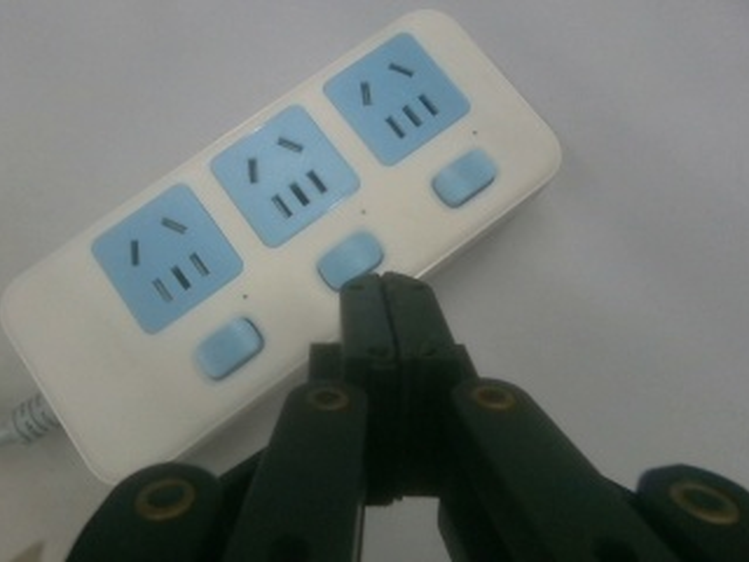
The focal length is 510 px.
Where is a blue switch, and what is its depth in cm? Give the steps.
Position in the image: (466, 176)
Edge pixels: (440, 195), (490, 159)
Size in pixels = sqrt((490 - 440)^2 + (195 - 159)^2) = 62 px
Real size ≈ 1.8 cm
Depth = focal length * real size / size in pixels = 510 * 1.8 / 62 = 14.8 cm
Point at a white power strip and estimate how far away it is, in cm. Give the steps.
Position in the image: (167, 319)
Edge pixels: (49, 401), (507, 80)
Size in pixels = sqrt((507 - 49)^2 + (401 - 80)^2) = 559 px
Real size ≈ 16.4 cm
Depth = focal length * real size / size in pixels = 510 * 16.4 / 559 = 15.0 cm
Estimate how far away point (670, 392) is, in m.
0.168
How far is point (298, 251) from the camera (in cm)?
14.7
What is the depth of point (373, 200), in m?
0.150
